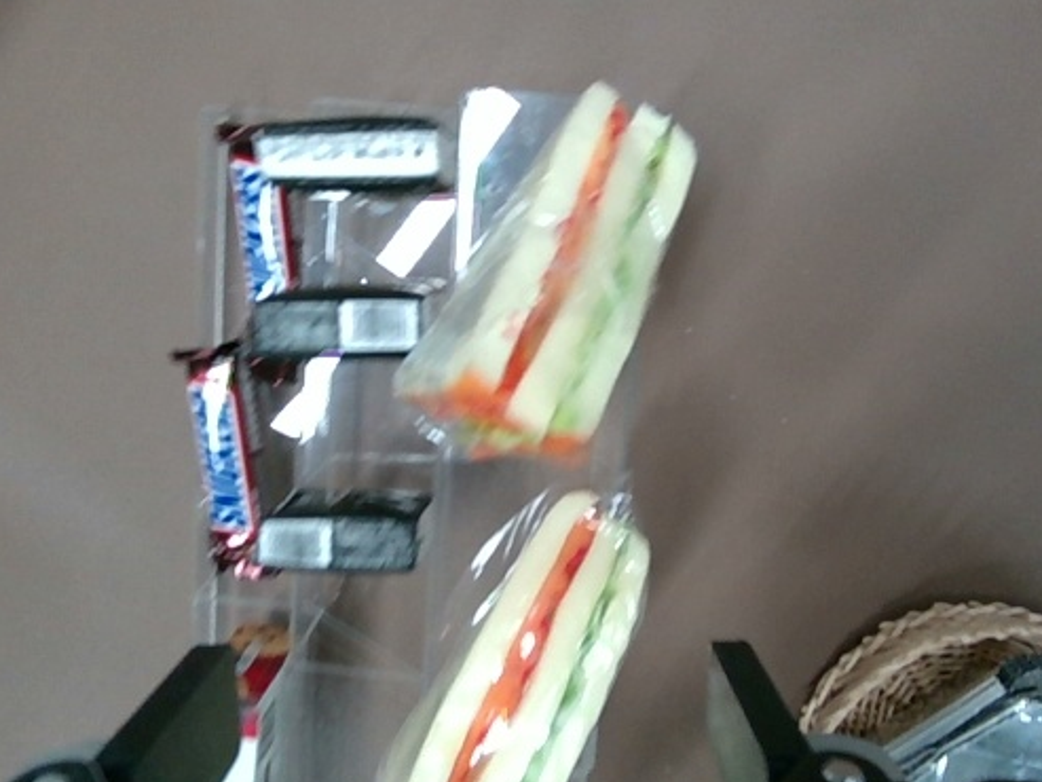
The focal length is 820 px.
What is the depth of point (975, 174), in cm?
45.3
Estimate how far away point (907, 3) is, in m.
0.44
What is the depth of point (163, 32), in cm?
47.1
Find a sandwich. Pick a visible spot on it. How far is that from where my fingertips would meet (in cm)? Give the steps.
Where the fingertips would meet: pixel (480, 650), depth ≈ 15.5 cm
Sandwich: pixel (482, 761), depth ≈ 27.4 cm
Forward = object depth - fingertip depth = 27.4 - 15.5 = 11.9 cm
Right of the fingertips ≈ -0.7 cm
Down from the fingertips ≈ 7.9 cm
Total distance = √(forward² + right² + down²) = √(11.9² + (-0.7)² + 7.9²) = 14.3 cm
